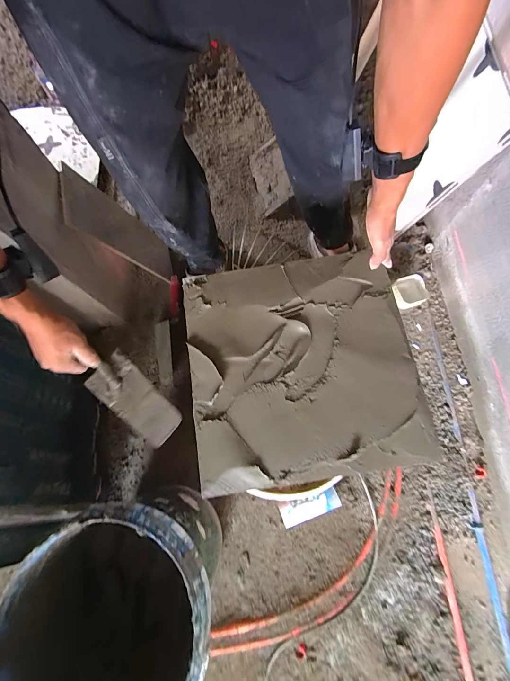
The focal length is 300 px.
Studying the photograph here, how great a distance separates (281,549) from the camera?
0.762 m

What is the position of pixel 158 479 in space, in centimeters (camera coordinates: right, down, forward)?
(-26.8, 38.4, 82.6)

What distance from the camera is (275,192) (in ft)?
3.374

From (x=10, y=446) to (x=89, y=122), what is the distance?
21.10 inches

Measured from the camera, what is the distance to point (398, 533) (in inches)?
29.66

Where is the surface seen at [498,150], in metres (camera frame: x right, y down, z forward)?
(0.550, -0.429, 0.673)

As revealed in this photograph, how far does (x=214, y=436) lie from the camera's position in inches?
19.73

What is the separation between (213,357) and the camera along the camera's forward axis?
20.95 inches

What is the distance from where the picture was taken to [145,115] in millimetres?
384

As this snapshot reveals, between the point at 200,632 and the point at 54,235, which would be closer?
the point at 200,632

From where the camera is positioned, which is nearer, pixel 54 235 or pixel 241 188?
pixel 54 235

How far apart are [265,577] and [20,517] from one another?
1.844 feet

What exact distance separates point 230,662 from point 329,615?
9.85 inches

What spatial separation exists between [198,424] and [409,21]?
538 millimetres

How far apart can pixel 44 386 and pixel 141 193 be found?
45.7 centimetres

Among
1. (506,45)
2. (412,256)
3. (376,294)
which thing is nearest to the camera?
(376,294)

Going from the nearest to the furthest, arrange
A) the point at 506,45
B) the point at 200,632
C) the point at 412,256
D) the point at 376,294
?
the point at 200,632 < the point at 376,294 < the point at 506,45 < the point at 412,256

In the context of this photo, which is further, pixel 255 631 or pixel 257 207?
pixel 257 207

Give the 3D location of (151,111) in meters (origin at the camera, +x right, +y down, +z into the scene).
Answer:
(-0.134, -0.296, 0.385)

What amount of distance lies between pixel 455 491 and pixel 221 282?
31.73 inches

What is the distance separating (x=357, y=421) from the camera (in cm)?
49.5

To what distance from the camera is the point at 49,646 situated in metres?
0.534

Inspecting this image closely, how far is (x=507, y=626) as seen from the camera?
0.700 meters
